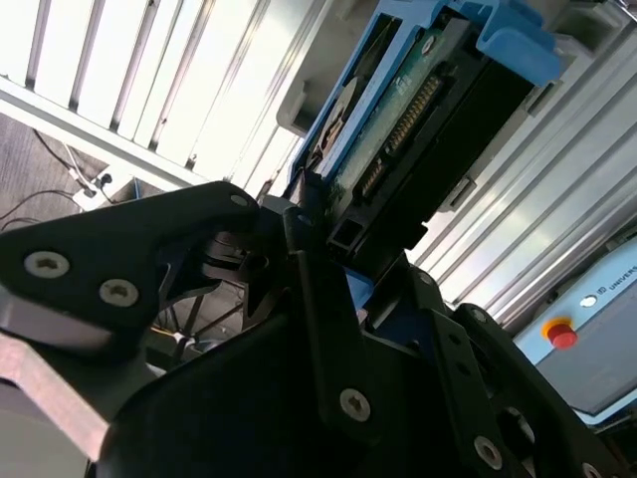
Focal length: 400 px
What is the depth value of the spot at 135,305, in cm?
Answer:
6.8 centimeters
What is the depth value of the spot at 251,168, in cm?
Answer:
41.2 centimeters
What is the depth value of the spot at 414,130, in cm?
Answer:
10.2 centimeters
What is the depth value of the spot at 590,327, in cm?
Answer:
47.6 centimeters
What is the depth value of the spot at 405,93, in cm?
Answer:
10.9 centimeters
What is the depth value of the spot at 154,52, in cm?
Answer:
35.3 centimeters
